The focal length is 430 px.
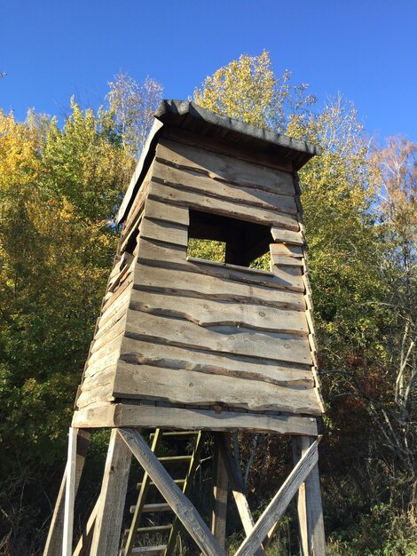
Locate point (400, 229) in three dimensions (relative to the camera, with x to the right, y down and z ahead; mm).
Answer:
(5057, -1273, 11242)

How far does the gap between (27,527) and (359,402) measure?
343 inches

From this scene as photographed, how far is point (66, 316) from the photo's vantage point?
446 inches

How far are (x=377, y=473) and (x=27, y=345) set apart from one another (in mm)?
9050

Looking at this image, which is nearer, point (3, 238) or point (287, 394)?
point (287, 394)

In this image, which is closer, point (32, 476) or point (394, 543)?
point (394, 543)

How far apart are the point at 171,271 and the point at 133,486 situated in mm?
8836

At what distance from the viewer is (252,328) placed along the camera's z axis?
483 centimetres

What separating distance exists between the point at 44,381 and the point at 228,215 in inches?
275

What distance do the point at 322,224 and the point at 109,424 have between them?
11.5 meters

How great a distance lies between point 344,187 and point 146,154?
11.2 metres

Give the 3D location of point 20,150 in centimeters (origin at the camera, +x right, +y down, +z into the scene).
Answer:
(-787, -534, 1791)

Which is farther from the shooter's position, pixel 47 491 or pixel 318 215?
pixel 318 215

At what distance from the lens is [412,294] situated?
10.9 m

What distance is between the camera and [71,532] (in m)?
4.70

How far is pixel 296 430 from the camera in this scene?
462cm

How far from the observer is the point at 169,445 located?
14.0 meters

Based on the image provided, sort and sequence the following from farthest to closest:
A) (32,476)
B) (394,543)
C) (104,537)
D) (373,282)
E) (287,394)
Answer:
(373,282)
(32,476)
(394,543)
(287,394)
(104,537)

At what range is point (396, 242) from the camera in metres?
11.3

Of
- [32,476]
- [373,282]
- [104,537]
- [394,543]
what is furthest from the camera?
[373,282]

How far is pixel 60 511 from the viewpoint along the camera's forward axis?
5.57m

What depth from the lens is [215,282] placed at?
4875 millimetres

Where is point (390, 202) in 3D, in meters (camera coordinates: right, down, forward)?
(5.02, -2.07, 11.77)
